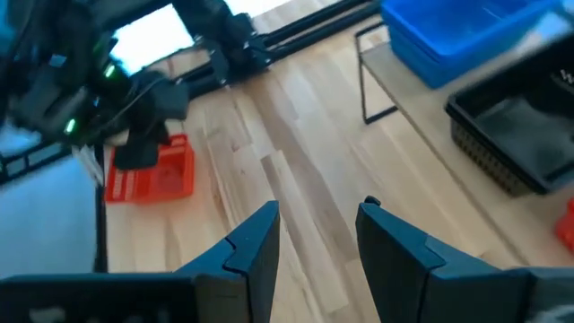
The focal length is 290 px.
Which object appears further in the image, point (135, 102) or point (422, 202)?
point (422, 202)

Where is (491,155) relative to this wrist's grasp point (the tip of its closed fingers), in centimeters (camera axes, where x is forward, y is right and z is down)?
(15.1, 17.0, -2.5)

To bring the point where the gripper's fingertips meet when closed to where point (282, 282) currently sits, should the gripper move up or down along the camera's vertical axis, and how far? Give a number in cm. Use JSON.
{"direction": "down", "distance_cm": 15.9}

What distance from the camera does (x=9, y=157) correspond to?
2.104ft

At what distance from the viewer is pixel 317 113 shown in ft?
1.842

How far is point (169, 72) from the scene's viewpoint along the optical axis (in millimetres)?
712

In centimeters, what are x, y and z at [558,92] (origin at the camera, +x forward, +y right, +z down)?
(31.0, 28.8, -7.5)

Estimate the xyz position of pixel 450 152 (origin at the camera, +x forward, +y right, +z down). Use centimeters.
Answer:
(31.6, 17.5, -1.2)

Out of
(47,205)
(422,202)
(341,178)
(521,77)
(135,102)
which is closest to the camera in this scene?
(521,77)

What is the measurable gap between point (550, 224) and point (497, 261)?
15.3 centimetres

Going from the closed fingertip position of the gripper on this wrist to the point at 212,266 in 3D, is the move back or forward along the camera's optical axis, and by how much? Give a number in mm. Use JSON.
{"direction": "back", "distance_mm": 50}

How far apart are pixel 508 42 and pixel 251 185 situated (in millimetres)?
413

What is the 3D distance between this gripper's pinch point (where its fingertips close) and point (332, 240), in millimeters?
354

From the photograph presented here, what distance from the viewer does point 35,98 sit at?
298 mm

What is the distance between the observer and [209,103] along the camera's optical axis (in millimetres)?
636

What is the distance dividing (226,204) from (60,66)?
0.983ft

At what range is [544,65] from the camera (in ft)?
0.984

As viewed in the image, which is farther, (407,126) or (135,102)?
(407,126)

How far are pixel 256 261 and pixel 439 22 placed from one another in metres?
0.439

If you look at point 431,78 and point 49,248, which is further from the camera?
point 49,248

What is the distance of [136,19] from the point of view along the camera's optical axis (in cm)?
82.0

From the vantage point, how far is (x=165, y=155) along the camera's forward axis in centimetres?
53.2

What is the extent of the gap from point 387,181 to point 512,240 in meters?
0.215

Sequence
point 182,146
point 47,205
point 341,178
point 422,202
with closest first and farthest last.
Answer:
point 422,202 < point 341,178 < point 182,146 < point 47,205

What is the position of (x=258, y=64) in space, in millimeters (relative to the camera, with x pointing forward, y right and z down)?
(623, -70, -212)

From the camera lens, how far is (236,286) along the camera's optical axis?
0.163 ft

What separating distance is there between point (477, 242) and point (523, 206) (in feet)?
0.498
